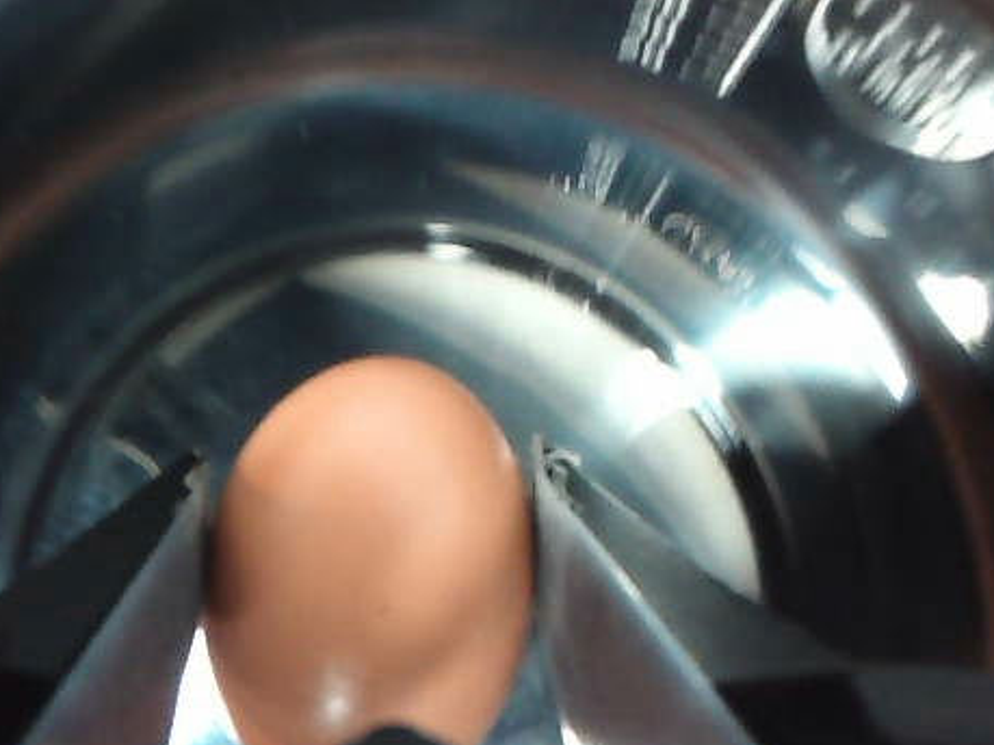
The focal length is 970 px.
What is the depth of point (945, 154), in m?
0.130
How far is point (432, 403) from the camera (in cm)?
12.1
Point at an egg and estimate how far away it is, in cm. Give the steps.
Location: (373, 536)
Edge pixels: (207, 613), (532, 523)
Span in pixels = √((532 - 207)² + (613 - 523)²) = 337 px
Actual span ≈ 4.1 cm
Distance from the camera = focal length × actual span / span in pixels = 970 × 4.1 / 337 = 11.8 cm
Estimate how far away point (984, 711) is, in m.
0.057
